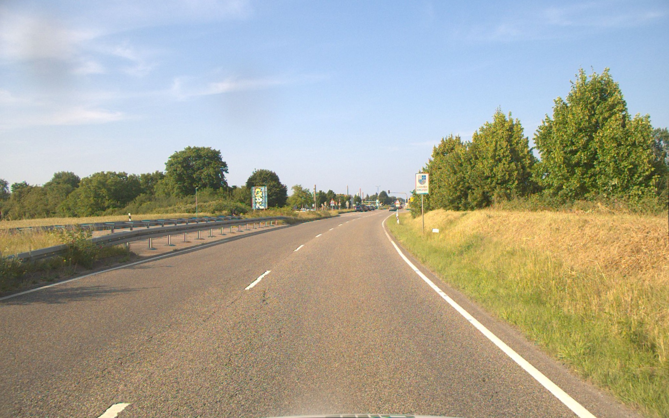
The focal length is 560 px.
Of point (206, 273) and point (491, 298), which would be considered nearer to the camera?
point (491, 298)

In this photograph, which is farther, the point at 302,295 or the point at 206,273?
the point at 206,273

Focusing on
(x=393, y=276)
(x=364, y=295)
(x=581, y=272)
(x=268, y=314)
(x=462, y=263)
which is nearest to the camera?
(x=268, y=314)

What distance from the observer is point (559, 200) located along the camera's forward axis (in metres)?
19.8

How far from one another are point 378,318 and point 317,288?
9.40ft

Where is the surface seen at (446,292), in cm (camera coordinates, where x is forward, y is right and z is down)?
(1023, 194, 151)

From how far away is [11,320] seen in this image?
731 cm

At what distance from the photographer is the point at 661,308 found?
254 inches

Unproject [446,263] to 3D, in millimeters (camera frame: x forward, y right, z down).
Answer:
(13703, 2600, 1345)

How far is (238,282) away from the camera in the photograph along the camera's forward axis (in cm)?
1118

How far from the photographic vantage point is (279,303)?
8975 mm

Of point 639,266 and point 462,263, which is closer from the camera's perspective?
point 639,266

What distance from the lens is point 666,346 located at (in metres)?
5.53

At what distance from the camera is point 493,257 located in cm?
1295

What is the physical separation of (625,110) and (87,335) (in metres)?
18.1

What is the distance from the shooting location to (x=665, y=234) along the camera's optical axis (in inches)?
327

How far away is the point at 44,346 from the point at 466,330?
16.2ft

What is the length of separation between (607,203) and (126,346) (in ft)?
44.8

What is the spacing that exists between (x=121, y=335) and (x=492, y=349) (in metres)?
4.25

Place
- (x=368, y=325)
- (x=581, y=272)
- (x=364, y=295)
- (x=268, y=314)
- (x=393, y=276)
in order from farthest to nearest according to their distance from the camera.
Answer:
(x=393, y=276) > (x=364, y=295) > (x=581, y=272) > (x=268, y=314) > (x=368, y=325)

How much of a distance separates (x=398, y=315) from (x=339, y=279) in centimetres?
379

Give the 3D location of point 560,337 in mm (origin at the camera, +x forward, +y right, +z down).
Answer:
(6174, 2420, 1379)

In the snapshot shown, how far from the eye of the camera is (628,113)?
1787 cm
